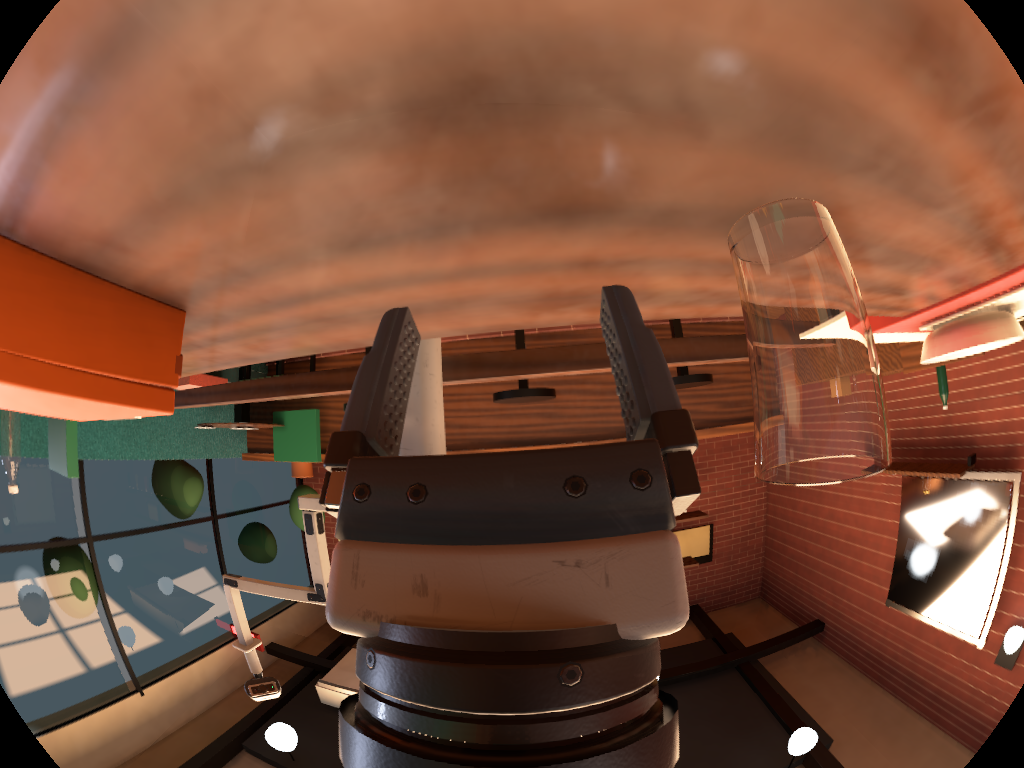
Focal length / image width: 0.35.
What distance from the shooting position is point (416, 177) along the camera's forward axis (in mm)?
89

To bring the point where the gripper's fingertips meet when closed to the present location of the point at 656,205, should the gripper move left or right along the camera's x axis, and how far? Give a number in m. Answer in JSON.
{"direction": "right", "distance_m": 0.053}

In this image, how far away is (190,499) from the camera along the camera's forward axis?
2203mm

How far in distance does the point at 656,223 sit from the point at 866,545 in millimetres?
3758

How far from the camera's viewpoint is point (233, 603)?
1.726ft

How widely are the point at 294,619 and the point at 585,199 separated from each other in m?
5.090

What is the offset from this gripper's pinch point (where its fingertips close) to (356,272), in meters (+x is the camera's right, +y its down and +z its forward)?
(-0.067, -0.023, 0.016)

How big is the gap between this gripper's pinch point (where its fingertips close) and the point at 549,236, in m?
0.035

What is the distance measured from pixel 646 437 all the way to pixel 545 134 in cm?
8.4

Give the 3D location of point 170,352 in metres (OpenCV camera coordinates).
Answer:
(-0.183, -0.017, 0.129)

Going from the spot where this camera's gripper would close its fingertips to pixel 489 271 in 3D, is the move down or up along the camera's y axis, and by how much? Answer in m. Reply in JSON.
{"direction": "up", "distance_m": 0.025}

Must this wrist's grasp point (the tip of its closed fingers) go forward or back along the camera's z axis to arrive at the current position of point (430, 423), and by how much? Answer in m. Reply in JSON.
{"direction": "forward", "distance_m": 0.517}

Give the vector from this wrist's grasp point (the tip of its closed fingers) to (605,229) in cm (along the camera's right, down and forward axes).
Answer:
(3.8, -3.3, -0.2)

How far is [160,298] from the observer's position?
0.390 feet

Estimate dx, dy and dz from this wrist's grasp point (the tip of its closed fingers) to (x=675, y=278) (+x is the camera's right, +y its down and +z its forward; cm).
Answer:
(9.0, -3.0, 4.5)

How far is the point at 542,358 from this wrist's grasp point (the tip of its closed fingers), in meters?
0.657

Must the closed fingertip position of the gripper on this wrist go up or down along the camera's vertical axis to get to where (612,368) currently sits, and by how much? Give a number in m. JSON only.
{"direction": "down", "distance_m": 0.021}

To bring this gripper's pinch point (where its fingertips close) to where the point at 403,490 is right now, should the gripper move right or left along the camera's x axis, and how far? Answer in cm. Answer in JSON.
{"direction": "left", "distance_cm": 2.0}

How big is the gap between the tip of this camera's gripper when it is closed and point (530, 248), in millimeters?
33

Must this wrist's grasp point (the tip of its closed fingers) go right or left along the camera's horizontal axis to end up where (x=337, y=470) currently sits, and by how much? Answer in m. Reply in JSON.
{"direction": "left", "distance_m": 0.043}
